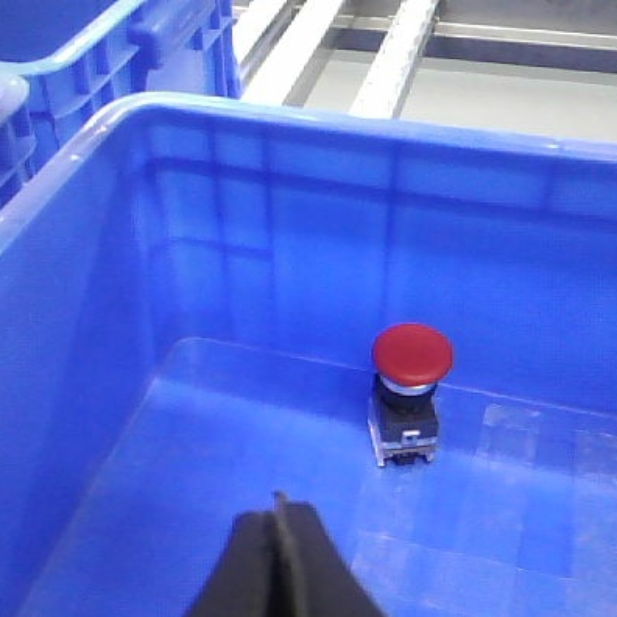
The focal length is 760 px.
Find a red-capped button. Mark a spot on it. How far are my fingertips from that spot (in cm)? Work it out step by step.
Where the fingertips would meet: at (276, 565), depth ≈ 11.7 cm
Red-capped button: at (413, 354), depth ≈ 35.1 cm
Forward = object depth - fingertip depth = 35.1 - 11.7 = 23.4 cm
Right of the fingertips ≈ 6.4 cm
Down from the fingertips ≈ -3.3 cm
Total distance = sqrt(forward^2 + right^2 + down^2) = sqrt(23.4^2 + 6.4^2 + (-3.3)^2) = 24.5 cm
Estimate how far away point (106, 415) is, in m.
0.40
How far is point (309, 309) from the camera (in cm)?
42.0
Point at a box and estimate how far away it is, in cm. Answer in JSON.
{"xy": [8, 499], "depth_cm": 31.8}
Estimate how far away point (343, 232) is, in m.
0.38
